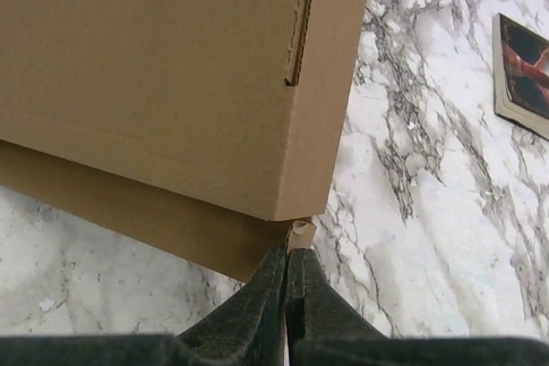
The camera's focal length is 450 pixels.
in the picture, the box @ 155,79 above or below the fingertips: above
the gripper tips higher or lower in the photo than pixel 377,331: higher
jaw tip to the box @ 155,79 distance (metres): 0.079
